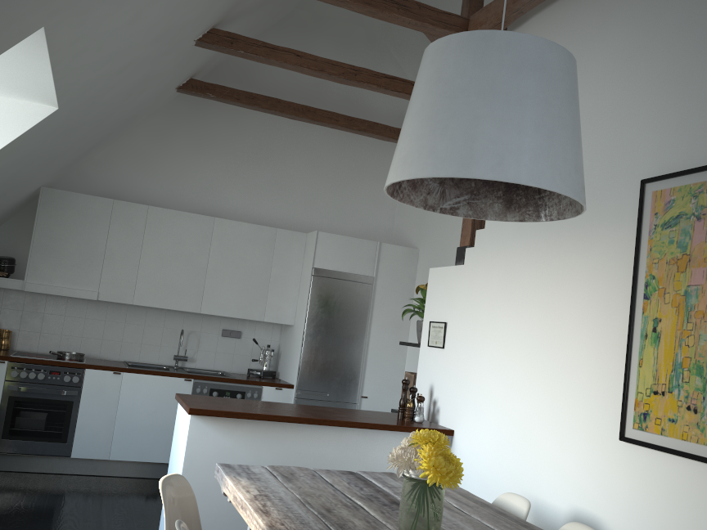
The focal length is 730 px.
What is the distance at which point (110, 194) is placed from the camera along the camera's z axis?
6961 mm

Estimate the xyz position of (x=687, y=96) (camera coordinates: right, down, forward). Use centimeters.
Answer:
(147, -74, 314)

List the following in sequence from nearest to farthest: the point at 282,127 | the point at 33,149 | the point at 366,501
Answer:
the point at 366,501 < the point at 33,149 < the point at 282,127

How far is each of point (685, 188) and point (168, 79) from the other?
14.8 ft

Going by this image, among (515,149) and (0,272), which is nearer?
(515,149)

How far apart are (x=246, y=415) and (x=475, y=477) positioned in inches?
55.2

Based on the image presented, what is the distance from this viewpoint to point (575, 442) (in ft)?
11.5

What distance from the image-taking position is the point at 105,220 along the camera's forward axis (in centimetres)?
650

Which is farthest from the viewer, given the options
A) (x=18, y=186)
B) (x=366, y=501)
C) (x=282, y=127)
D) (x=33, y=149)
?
(x=282, y=127)

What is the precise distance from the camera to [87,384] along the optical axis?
20.1 ft

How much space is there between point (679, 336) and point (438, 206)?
1137 millimetres

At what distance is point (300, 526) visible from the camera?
7.98 ft

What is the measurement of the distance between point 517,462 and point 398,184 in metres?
1.99

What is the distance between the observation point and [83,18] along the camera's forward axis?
3.43 metres

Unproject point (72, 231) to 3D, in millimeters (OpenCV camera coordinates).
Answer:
(-2449, -289, 6396)

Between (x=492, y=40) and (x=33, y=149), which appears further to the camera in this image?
(x=33, y=149)

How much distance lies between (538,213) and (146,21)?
2.68 metres

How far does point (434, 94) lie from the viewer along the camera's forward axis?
7.70ft

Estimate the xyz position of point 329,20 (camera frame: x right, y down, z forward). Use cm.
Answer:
(-26, -262, 779)

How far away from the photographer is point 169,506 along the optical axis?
2.77 m

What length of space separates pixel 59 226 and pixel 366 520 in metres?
4.73

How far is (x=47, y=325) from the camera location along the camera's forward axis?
6722mm

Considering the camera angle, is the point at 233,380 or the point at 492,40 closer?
the point at 492,40
